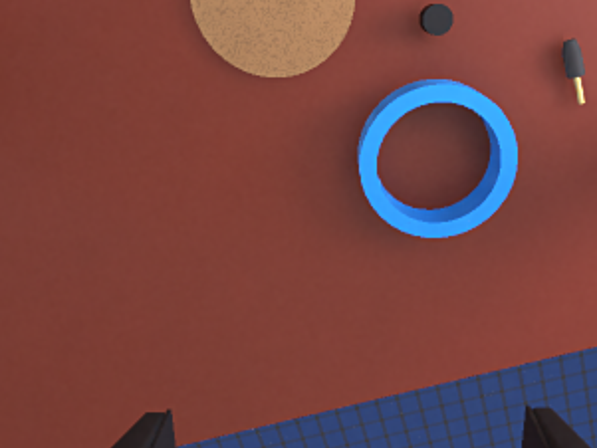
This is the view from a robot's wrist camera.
point (x=66, y=262) z distance from camera - 40.7 cm
nearer the camera, the cap at (x=437, y=18) or point (x=62, y=141) - the cap at (x=437, y=18)
more distant: point (x=143, y=207) or point (x=590, y=36) - point (x=143, y=207)
depth at point (x=223, y=226) - 39.2 cm
distance camera to point (x=171, y=149) - 37.4 cm
